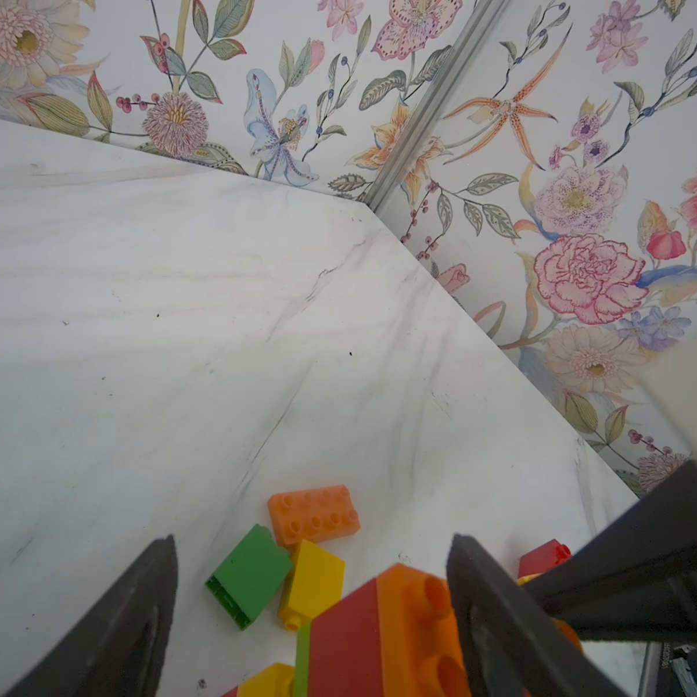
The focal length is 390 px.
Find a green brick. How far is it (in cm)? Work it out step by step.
Location: (256, 567)
Edge pixels: (228, 556), (273, 596)
Apparent size = √((273 − 228)² + (596 − 556)²) = 60 px
Physical size ≈ 3.2 cm
Distance from the camera = focal length × physical size / apparent size = 390 × 3.2 / 60 = 20.8 cm
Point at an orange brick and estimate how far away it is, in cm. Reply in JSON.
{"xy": [314, 514], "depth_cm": 26.4}
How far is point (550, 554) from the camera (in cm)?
32.0
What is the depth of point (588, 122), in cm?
61.6
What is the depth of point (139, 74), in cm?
48.1
